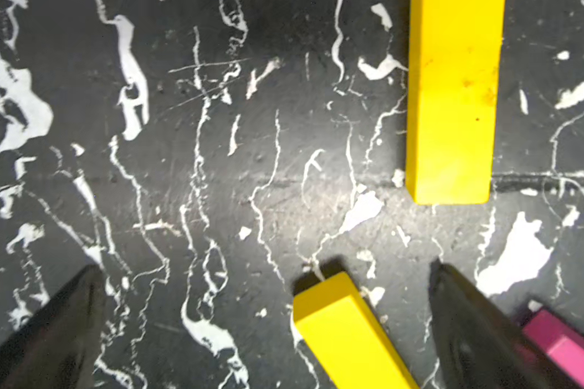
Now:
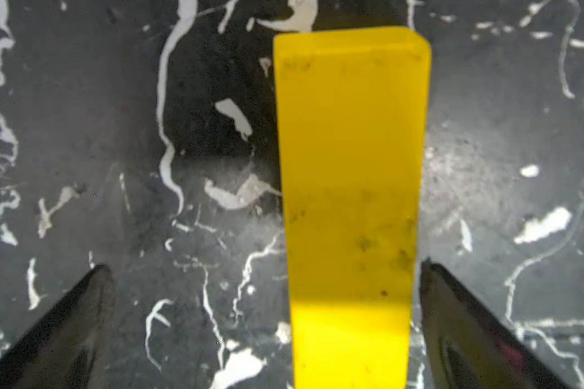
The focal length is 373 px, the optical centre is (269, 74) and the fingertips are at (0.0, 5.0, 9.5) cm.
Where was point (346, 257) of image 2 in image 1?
[455, 91]
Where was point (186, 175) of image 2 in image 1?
[347, 54]
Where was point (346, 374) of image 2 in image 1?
[450, 184]
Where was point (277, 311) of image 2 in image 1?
[395, 160]
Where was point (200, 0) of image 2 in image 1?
out of view
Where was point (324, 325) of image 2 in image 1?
[439, 141]
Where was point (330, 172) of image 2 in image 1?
[448, 34]
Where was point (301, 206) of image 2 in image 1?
[430, 56]
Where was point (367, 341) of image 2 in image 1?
[465, 154]
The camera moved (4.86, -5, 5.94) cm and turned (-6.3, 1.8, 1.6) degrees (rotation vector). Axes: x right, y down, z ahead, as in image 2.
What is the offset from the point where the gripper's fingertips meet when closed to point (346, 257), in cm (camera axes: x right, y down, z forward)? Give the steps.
Match in image 1: (455, 91)
Lens distortion: small
With the camera's turn undone = (455, 91) rotated by (6.3, -1.8, -1.6) degrees = (441, 45)
Parallax in y = 45 - 257 = -212 px
Pixels from centre = 45 - 74 = -29 px
Depth = (focal length * move down - pixels from centre * move ahead) / parallax = (373 * (-5) - (-29) * 5.94) / (-212) = (-1865 - (-172.26)) / (-212) = -1692.74 / (-212) = 8.0 cm
Right of the camera: about 1.7 cm
Down from the camera: about 3.7 cm
Offset = (right, down, depth) - fingertips = (1.7, 3.7, 8.0) - (0.0, 5.0, 9.5) = (1.7, -1.3, -1.5) cm
Would the fingertips close on that exact spot? no
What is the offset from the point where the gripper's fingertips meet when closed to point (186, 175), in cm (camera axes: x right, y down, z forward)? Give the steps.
Match in image 1: (347, 54)
Lens distortion: small
With the camera's turn undone = (347, 54) rotated by (6.3, -1.8, -1.6) degrees = (335, 11)
Parallax in y = 11 - 175 = -164 px
Pixels from centre = 11 - 74 = -63 px
Depth = (focal length * move down - pixels from centre * move ahead) / parallax = (373 * (-5) - (-63) * 5.94) / (-164) = (-1865 - (-374.22)) / (-164) = -1490.78 / (-164) = 9.1 cm
Right of the camera: about -2.0 cm
Down from the camera: about 2.3 cm
Offset = (right, down, depth) - fingertips = (-2.0, 2.3, 9.1) - (0.0, 5.0, 9.5) = (-2.0, -2.7, -0.4) cm
Would the fingertips close on that exact spot? no
